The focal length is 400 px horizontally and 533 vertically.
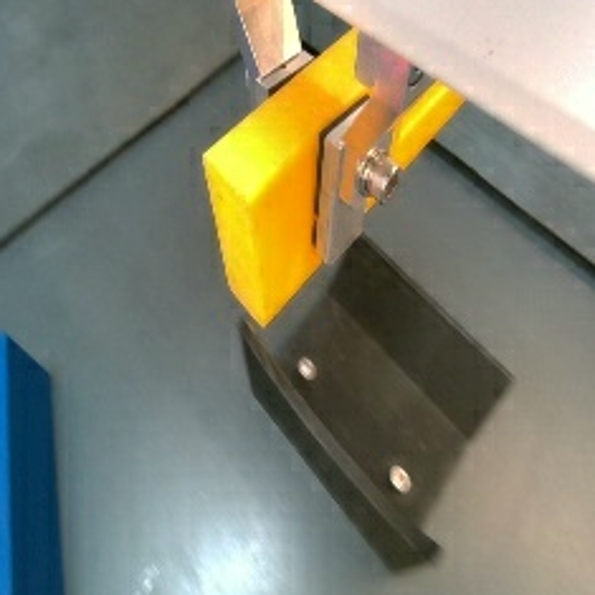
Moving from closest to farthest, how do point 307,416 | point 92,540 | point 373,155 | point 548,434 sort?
point 373,155
point 307,416
point 92,540
point 548,434

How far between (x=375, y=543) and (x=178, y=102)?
324mm

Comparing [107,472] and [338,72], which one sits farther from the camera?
[107,472]

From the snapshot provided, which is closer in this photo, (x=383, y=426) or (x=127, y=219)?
(x=383, y=426)

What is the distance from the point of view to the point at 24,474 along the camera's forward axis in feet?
0.69

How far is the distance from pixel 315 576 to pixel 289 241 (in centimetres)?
16.6

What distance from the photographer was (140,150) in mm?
353

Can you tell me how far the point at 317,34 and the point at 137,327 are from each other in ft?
0.91

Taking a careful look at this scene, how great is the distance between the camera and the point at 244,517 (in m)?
0.24

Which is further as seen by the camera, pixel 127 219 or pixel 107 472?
pixel 127 219

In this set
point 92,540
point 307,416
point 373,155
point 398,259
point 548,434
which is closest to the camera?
point 373,155

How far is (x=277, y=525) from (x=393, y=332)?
118 mm

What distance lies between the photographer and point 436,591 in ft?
0.74

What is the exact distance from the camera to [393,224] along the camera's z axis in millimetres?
323

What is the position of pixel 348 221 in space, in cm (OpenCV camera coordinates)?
(1.7, -1.9, 13.3)

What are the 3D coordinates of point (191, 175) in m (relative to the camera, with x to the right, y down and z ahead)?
(-0.093, -0.080, 0.341)

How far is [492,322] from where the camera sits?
29.0cm

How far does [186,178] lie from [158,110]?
0.06m

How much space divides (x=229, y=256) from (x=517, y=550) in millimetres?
217

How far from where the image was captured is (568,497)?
24.4 centimetres

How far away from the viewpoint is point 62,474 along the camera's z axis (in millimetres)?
246

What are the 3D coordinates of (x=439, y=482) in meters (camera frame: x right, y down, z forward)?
(0.085, 0.083, 0.241)

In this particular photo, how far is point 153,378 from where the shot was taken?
271mm
